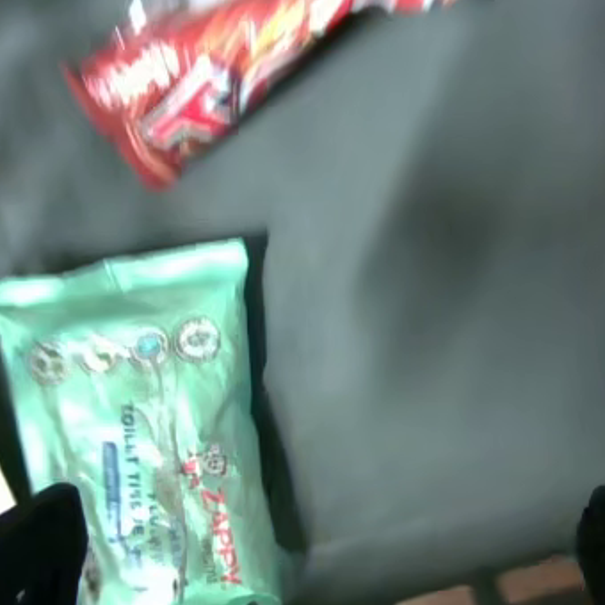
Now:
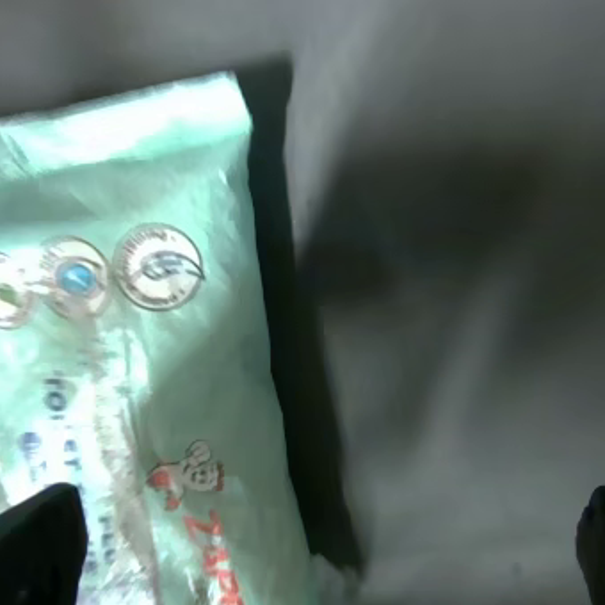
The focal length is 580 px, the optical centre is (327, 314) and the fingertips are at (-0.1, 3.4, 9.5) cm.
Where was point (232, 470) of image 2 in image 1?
[232, 461]
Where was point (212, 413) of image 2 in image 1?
[222, 427]
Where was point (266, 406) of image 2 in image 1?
[249, 428]
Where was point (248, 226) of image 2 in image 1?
[243, 320]
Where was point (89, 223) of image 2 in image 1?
[156, 315]
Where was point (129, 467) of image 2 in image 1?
[172, 458]
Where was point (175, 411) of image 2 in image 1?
[201, 424]
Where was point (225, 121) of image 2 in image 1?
[235, 263]
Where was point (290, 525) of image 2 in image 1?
[263, 506]
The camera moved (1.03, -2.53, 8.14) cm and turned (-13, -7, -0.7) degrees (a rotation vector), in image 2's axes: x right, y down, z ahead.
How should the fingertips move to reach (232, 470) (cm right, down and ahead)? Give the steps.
Same point in image 1: (232, 461)
Lens distortion: small
With the camera's turn undone = (232, 461) rotated by (13, 7, 0.7) degrees = (305, 325)
Parallax in y = 325 - 470 = -145 px
Pixels from centre = 325 - 314 = 11 px
Depth = (focal length * move down - pixels from centre * move ahead) / parallax = (580 * (-2.53) - 11 * 8.14) / (-145) = (-1467.4 - 89.54) / (-145) = -1556.94 / (-145) = 10.7 cm
Right of the camera = (x - centre x) * depth / focal length = (232 - 327) * 10.7 / 580 = -1.8 cm
Down from the camera = (y - centre y) * depth / focal length = (470 - 314) * 10.7 / 580 = 2.9 cm
From the fingertips = (right, down, depth) - fingertips = (-1.8, 2.9, 10.7) - (-0.1, 3.4, 9.5) = (-1.7, -0.5, 1.2) cm
Between the fingers? maybe
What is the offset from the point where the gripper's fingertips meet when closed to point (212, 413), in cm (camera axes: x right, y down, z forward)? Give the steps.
Same point in image 1: (222, 427)
Lens distortion: small
With the camera's turn undone = (222, 427) rotated by (13, 7, 0.7) degrees = (295, 292)
Parallax in y = 292 - 413 = -121 px
Pixels from centre = 292 - 314 = -22 px
Depth = (focal length * move down - pixels from centre * move ahead) / parallax = (580 * (-2.53) - (-22) * 8.14) / (-121) = (-1467.4 - (-179.08)) / (-121) = -1288.32 / (-121) = 10.6 cm
Right of the camera = (x - centre x) * depth / focal length = (212 - 327) * 10.6 / 580 = -2.1 cm
Down from the camera = (y - centre y) * depth / focal length = (413 - 314) * 10.6 / 580 = 1.8 cm
From the fingertips = (right, down, depth) - fingertips = (-2.1, 1.8, 10.6) - (-0.1, 3.4, 9.5) = (-2.0, -1.6, 1.1) cm
Between the fingers? no
